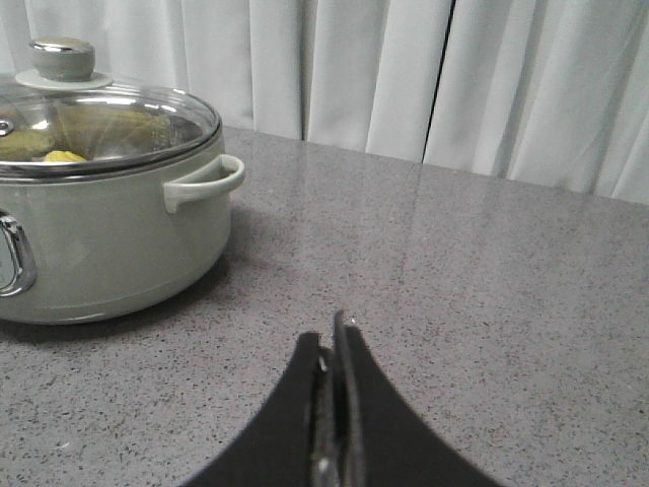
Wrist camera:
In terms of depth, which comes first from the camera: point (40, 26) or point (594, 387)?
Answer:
point (594, 387)
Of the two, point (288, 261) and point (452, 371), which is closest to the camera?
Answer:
point (452, 371)
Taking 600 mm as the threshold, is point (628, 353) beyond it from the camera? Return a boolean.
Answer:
False
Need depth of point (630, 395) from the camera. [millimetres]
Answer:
383
